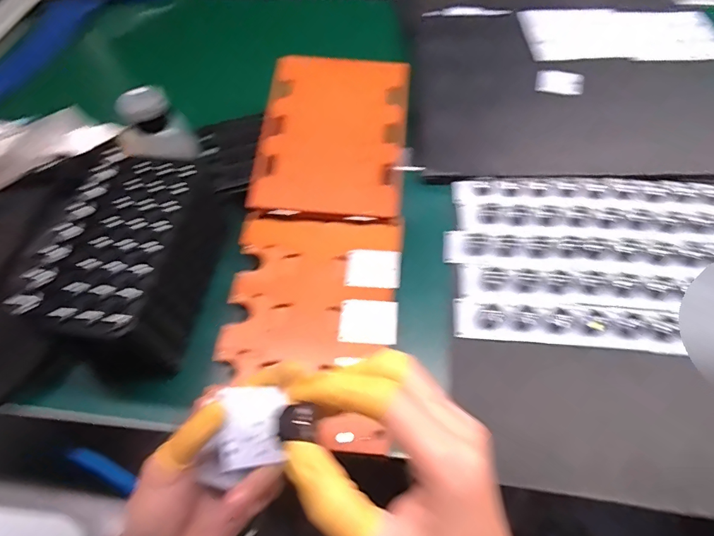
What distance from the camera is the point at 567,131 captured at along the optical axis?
558mm

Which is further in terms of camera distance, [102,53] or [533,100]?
[102,53]

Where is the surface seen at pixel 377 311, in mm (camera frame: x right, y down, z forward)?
(20, 43, 401)

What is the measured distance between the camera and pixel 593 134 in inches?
21.81

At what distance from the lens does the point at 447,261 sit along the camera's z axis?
46.6 centimetres

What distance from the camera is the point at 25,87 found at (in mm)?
699

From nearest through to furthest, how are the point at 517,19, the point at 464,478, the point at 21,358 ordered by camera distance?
1. the point at 464,478
2. the point at 21,358
3. the point at 517,19

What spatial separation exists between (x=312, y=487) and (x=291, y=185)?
0.348 metres

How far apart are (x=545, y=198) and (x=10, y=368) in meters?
0.598

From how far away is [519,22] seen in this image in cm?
67.2

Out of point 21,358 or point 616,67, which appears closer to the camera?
point 21,358

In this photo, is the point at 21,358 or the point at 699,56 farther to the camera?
the point at 699,56

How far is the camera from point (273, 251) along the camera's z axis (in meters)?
0.445

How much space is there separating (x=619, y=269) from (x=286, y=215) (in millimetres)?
367

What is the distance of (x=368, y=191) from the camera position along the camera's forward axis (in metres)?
0.464

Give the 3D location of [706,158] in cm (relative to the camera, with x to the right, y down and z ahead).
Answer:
(44.5, -14.0, 52.3)

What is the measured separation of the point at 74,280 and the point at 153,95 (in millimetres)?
235

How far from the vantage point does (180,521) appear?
0.251 meters

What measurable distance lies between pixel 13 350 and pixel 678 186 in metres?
0.756

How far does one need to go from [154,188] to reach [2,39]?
2.223 feet

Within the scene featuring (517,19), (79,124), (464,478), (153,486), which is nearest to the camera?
(464,478)

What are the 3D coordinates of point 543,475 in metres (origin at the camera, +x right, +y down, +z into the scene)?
(0.165, 0.183, 0.363)

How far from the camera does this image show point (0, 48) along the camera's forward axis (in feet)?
2.455
